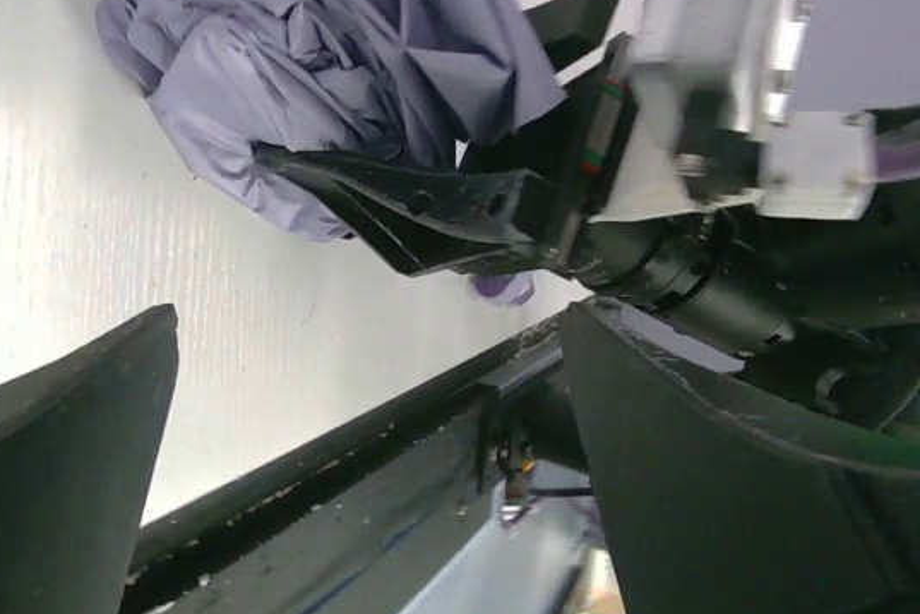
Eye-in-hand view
left or right the canopy: left
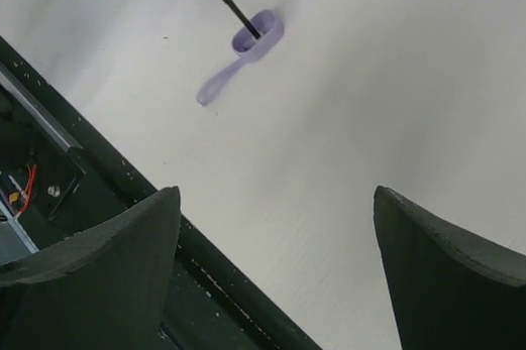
left or right the small handle near (218,84): left
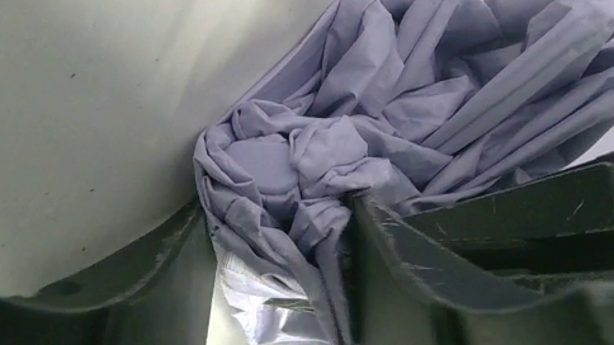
left or right the umbrella near (434,85): right
